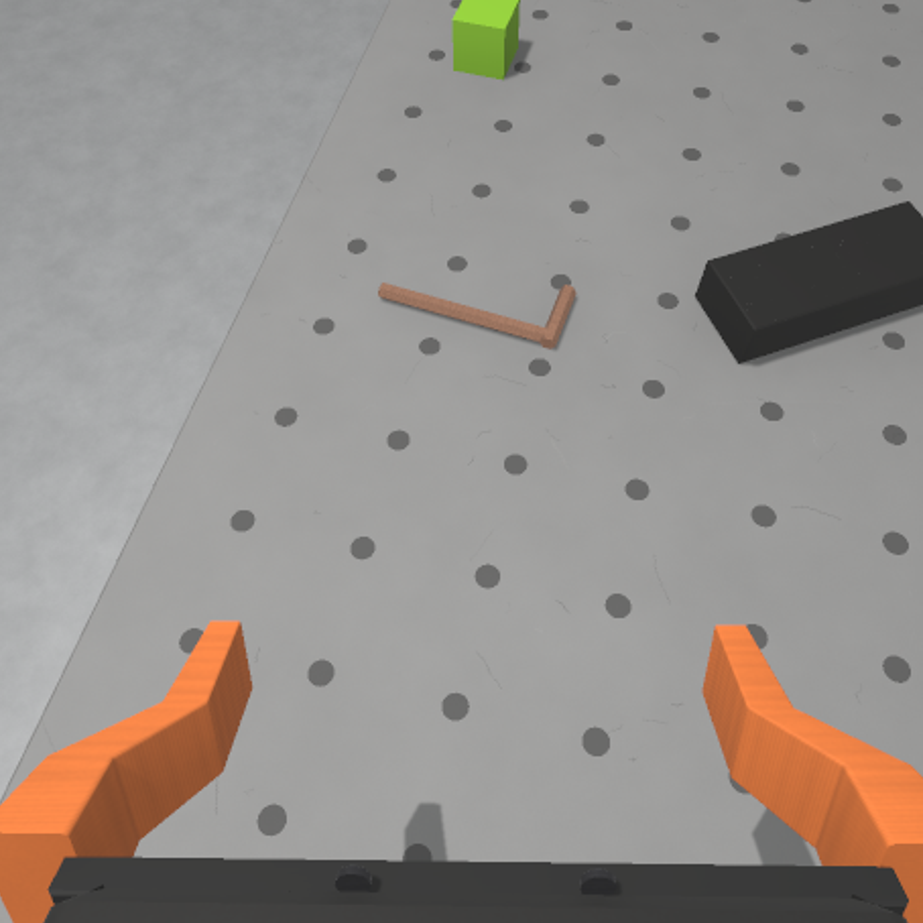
For the fingers to point straight at the box located at x=826, y=281, how much horizontal and vertical travel is needed? Answer in a sentence.
The planar move that aligns the end effector with the box located at x=826, y=281 is 0.148 m to the right and 0.022 m up.
Estimate depth: the cube located at x=486, y=33. Answer in a sentence.
The distance from the camera to the cube located at x=486, y=33 is 0.418 m.
Along the approach axis only, how far from the fingertips to the hex key located at x=486, y=318? Answer in a sentence.
Moving straight along its axis, the tool tip reaches the level of the hex key located at x=486, y=318 after 0.217 m.
Lateral shift needed to align the end effector with the hex key located at x=486, y=318? Answer in a sentence.
The lateral offset of the hex key located at x=486, y=318 from the gripper fingertips is 0.004 m to the right.
Determine if the end effector, advanced 0.34 m along its pointing direction, would still be short of the spot at pixel x=342, y=273. (Y/N)
N
